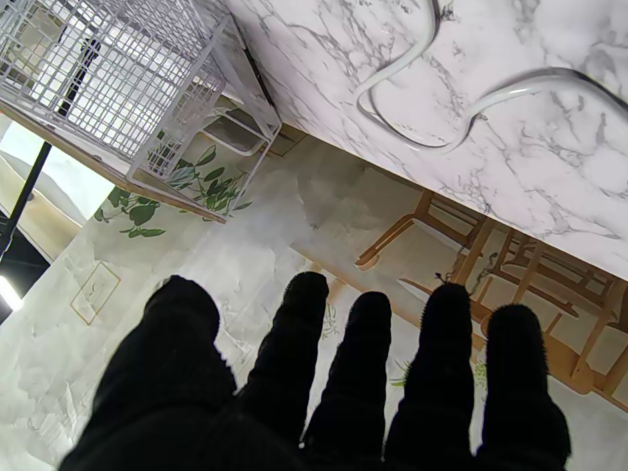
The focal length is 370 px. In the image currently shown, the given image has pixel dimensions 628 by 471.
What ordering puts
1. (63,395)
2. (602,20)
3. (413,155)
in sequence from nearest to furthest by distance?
(602,20)
(413,155)
(63,395)

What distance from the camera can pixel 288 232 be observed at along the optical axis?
30.70 inches

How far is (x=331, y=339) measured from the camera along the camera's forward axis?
652mm

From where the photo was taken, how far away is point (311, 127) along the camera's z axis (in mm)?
507

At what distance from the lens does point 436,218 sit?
28.12 inches

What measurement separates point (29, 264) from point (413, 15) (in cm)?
373.6

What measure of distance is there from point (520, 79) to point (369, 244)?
1.725 ft

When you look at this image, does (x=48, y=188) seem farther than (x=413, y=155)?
Yes

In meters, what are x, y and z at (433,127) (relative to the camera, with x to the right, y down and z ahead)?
(0.103, -0.091, 0.311)

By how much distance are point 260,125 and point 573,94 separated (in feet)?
1.439

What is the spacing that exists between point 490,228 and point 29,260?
140.96 inches

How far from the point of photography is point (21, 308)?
3.075 ft

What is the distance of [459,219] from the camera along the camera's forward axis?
0.705 m

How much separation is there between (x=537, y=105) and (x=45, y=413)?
3.437 ft

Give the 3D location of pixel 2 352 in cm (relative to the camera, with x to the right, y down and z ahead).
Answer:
(-76.2, 28.7, 90.7)

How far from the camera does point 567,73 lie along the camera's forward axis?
178 mm

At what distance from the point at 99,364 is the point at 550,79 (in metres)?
0.930

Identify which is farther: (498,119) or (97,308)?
(97,308)

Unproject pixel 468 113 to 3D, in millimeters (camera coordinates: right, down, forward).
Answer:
(109, -85, 255)

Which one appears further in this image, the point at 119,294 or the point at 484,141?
the point at 119,294

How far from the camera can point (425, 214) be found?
28.41 inches

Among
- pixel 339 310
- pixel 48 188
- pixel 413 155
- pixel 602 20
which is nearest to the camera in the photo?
pixel 602 20

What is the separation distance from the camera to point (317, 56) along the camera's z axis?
31.9 cm
